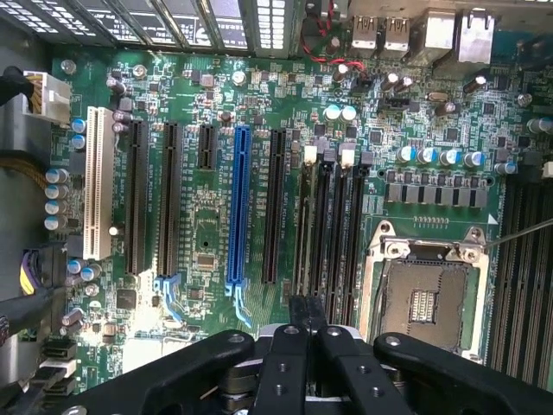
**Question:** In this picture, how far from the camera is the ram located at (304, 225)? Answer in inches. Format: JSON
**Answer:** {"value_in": 8.0}

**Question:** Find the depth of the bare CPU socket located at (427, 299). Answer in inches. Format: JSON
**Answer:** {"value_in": 8.2}

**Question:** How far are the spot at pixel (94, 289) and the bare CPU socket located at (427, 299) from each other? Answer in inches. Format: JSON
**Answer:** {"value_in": 8.0}

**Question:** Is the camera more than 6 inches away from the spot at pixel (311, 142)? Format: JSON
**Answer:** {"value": true}

